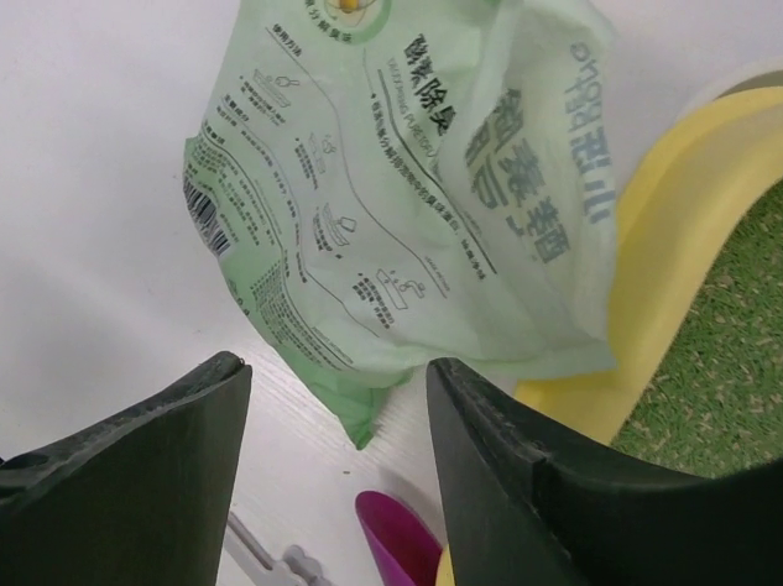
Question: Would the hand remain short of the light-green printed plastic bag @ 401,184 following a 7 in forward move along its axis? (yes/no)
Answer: no

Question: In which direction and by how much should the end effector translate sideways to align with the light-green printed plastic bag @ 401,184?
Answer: right: 1.1 in

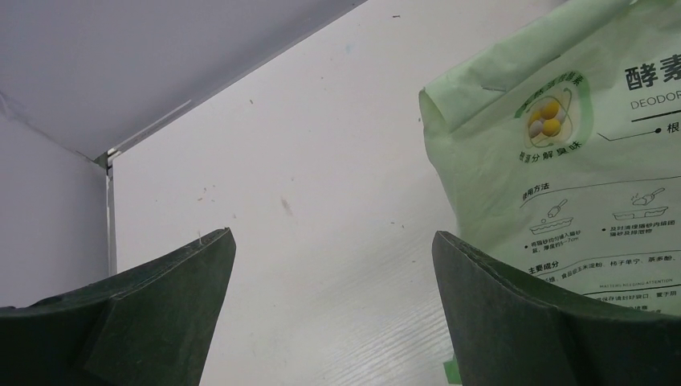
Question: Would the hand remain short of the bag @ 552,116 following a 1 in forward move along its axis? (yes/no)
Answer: yes

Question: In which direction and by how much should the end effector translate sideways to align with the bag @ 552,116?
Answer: right: 4.3 in

